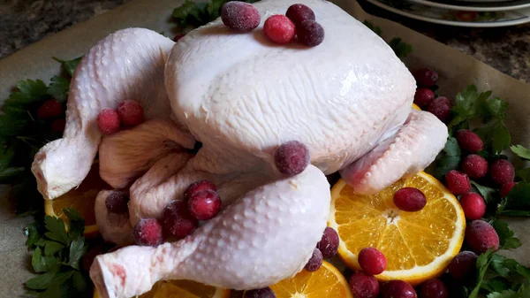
Q1. the depth at the orange slice at column 398, row 228?
A1. about 0.482 meters

Q2. Need depth of the chicken leg at column 97, row 94 from the camera.
A2. about 0.466 meters

Q3. Work out whether pixel column 438, row 85 or pixel column 420, row 149 is the more distant one.
A3. pixel column 438, row 85

